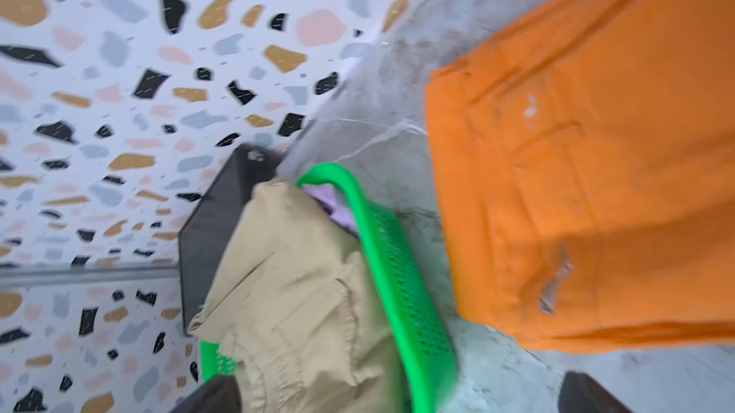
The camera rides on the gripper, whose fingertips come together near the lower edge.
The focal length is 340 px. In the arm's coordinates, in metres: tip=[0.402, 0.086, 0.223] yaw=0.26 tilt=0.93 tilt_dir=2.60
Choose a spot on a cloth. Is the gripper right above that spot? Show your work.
Cloth: pixel (663, 137)
Where the gripper would land: (571, 321)
Gap right in the image ≈ 0.048 m
Gap up in the image ≈ 0.102 m
Image right, in the arm's axes = (cos(yaw), sin(yaw)) = (cos(0.26), sin(0.26)) = (0.966, 0.257)
Image up, in the arm's axes = (-sin(yaw), cos(yaw)) = (-0.257, 0.966)
Move = gap right * image right + gap up * image up = 0.048 * (0.966, 0.257) + 0.102 * (-0.257, 0.966) = (0.020, 0.111) m
Target = tip + move = (0.402, 0.086) + (0.020, 0.111) = (0.422, 0.197) m
Distance to move = sqrt(0.020^2 + 0.111^2) = 0.113 m
Lined up (within 0.02 m)? 0.113 >= 0.02, so no
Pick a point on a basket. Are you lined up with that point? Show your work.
Basket: pixel (414, 337)
Where the gripper would land: (571, 321)
Gap right in the image ≈ -0.103 m
Gap up in the image ≈ -0.020 m
Image right, in the arm's axes = (cos(yaw), sin(yaw)) = (cos(0.26), sin(0.26)) = (0.966, 0.257)
Image up, in the arm's axes = (-sin(yaw), cos(yaw)) = (-0.257, 0.966)
Move = gap right * image right + gap up * image up = -0.103 * (0.966, 0.257) + (-0.020) * (-0.257, 0.966) = (-0.094, -0.046) m
Target = tip + move = (0.402, 0.086) + (-0.094, -0.046) = (0.308, 0.040) m
Distance to move = sqrt((-0.094)^2 + (-0.046)^2) = 0.105 m
Lined up (within 0.02 m)? 0.105 >= 0.02, so no
